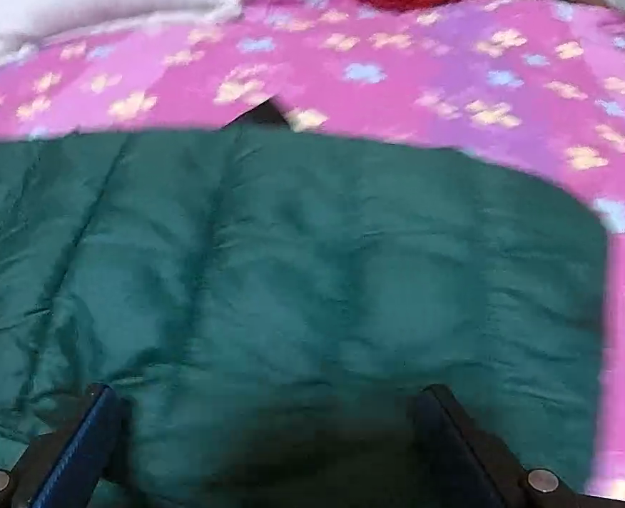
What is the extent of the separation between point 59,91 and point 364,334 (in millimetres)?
429

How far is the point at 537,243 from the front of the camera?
6.09 inches

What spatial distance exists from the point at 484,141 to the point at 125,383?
0.306 metres

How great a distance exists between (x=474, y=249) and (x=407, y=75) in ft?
0.977

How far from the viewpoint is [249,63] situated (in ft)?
1.337

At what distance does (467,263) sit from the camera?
146 millimetres

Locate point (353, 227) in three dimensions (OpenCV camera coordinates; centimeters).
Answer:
(1.5, -0.9, 15.6)

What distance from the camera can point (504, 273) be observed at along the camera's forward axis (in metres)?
0.144

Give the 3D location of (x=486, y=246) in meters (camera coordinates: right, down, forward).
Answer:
(0.063, -0.003, 0.151)

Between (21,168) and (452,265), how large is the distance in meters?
0.189

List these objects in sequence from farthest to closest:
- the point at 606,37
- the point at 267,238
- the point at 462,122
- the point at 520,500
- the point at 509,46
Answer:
the point at 606,37 > the point at 509,46 > the point at 462,122 > the point at 267,238 > the point at 520,500

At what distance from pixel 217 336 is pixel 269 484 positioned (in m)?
0.046

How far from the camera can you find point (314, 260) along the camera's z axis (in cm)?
14.7

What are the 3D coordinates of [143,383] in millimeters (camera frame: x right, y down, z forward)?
(-49, 38, 118)

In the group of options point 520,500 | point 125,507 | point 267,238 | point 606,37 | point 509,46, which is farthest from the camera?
point 606,37

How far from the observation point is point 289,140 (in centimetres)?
18.5

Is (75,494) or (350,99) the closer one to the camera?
(75,494)

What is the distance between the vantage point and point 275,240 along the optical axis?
5.93 inches

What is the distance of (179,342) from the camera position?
125 mm

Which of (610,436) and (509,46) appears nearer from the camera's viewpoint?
(610,436)

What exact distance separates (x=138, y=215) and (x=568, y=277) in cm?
16.2

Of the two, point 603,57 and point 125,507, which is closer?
point 125,507

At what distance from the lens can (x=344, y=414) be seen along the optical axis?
118mm
